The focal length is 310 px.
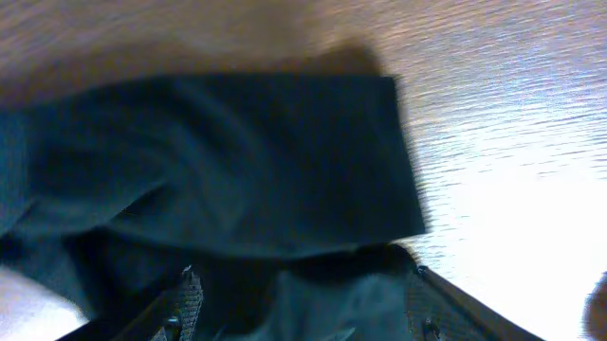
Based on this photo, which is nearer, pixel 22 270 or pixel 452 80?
pixel 452 80

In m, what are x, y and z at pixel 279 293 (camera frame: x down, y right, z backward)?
(0.059, -0.010, -0.145)

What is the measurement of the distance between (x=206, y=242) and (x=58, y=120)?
90 millimetres

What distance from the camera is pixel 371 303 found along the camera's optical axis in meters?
0.142

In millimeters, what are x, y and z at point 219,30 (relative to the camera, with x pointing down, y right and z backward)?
(-55, -32, -122)

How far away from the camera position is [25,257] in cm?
16.3

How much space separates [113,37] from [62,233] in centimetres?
10.0

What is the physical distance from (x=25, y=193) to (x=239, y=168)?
11.2 cm

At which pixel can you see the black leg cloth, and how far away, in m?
[217, 162], 0.133 m

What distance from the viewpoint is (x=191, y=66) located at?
0.129m

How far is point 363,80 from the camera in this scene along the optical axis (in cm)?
11.8

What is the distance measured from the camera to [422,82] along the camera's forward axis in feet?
0.375

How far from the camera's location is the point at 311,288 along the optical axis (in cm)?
14.1

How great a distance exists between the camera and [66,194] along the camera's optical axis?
0.480 feet

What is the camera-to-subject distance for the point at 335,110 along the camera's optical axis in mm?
123

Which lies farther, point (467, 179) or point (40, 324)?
point (40, 324)

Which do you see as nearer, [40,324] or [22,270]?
[22,270]

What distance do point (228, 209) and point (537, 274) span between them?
140mm
